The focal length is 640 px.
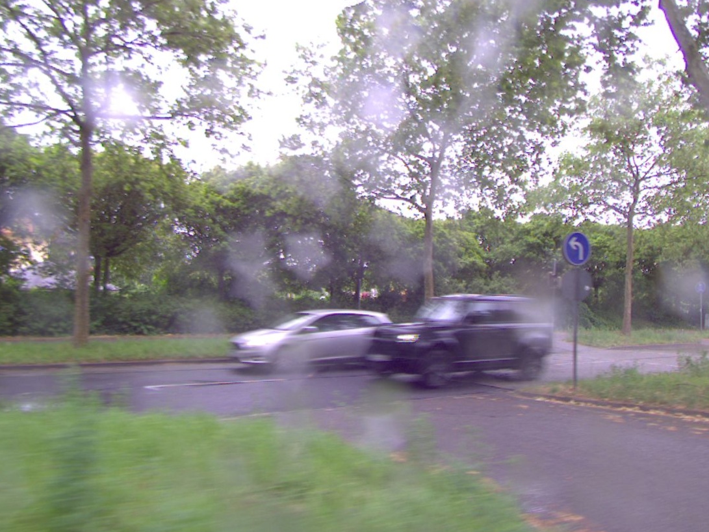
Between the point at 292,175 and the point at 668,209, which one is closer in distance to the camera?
the point at 292,175

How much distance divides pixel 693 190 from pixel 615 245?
5266 mm

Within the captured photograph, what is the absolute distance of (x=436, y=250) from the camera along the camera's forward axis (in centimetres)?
3107

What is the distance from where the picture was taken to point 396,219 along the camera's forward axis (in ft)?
96.7

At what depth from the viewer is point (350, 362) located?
53.4 feet

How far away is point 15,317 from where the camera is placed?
70.3 feet

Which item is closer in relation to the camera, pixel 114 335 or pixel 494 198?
pixel 114 335

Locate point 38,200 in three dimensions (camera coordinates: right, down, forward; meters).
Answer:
(-10.31, -2.03, 21.08)

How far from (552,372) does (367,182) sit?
12.2m

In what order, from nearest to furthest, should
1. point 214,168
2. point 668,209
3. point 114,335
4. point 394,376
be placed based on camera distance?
1. point 394,376
2. point 114,335
3. point 214,168
4. point 668,209

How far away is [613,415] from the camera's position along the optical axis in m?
9.18

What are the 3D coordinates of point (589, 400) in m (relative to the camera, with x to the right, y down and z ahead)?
(3.93, 2.16, 10.59)

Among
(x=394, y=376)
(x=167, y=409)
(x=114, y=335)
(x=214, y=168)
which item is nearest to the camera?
(x=167, y=409)

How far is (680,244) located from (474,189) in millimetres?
17770

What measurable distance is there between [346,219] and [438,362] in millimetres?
14630

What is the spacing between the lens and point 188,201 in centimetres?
2452

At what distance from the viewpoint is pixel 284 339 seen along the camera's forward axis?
50.3 feet

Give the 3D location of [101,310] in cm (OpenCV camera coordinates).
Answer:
(-902, 153, 2274)

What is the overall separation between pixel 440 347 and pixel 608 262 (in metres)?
27.8

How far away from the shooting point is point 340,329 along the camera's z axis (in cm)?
1611

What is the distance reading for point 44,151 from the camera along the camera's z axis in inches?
813

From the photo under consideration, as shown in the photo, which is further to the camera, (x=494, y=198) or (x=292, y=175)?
(x=494, y=198)

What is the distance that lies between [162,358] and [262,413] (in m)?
10.9
